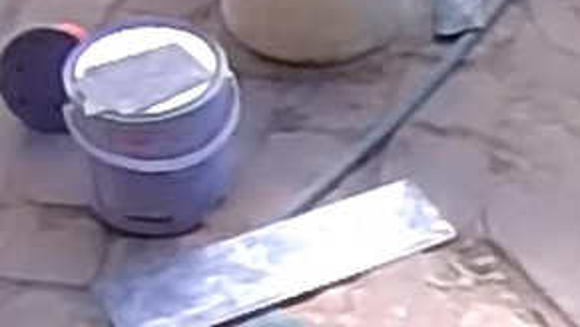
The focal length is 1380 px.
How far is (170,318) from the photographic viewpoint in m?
1.293

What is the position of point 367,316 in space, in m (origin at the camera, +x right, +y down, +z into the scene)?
(0.074, 0.144, 1.309)

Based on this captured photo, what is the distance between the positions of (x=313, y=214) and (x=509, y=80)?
1.024 feet

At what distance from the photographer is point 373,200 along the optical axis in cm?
140.4

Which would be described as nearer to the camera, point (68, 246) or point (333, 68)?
point (68, 246)

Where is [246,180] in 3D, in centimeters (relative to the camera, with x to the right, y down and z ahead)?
(-4.6, 1.8, 144.4)

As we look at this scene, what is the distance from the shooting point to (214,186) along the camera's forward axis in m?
1.374

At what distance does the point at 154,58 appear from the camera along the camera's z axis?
1.357 metres

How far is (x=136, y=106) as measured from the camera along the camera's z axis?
1.325 meters

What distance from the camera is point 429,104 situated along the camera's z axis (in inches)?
59.59

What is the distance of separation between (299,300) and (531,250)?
9.25 inches

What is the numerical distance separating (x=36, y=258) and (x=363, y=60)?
1.492 feet

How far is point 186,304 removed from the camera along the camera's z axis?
1.300 meters

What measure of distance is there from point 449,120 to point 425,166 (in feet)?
0.282

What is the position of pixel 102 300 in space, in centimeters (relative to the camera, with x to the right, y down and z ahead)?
(-18.0, 13.1, 131.9)

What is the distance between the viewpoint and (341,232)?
1381 mm

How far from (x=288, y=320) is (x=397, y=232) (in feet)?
0.523

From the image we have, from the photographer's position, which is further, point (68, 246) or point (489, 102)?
point (489, 102)

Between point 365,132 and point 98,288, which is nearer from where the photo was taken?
point 98,288

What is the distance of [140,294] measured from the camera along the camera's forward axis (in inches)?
51.80

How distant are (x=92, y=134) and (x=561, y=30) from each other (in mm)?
593
